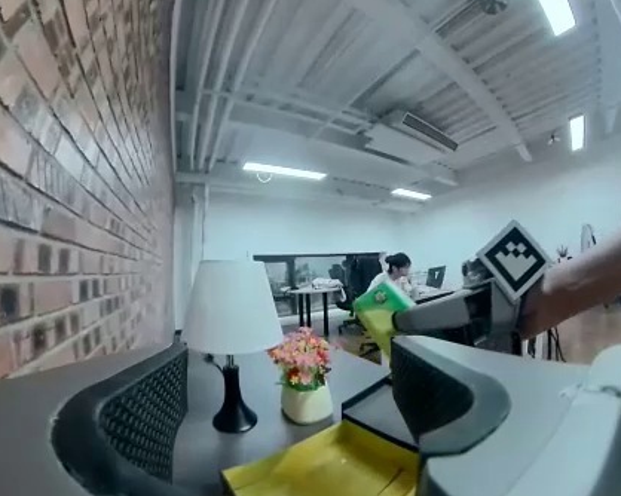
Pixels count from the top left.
measured distance pixel column 312, row 180 to the raised box @ column 382, row 303 = 4030 mm.
the raised box @ column 382, row 303 camera range = 261 mm.
camera depth of pixel column 164, row 268 = 2034 mm.
depth at pixel column 312, row 180 = 4065 mm.
pixel column 238, row 18 z distance from camera = 876 mm.
distance pixel column 326, row 21 to pixel column 247, row 279 = 2090 mm.
camera range to pixel column 326, row 21 = 1292 mm.
range to pixel column 247, row 279 = 417 mm.
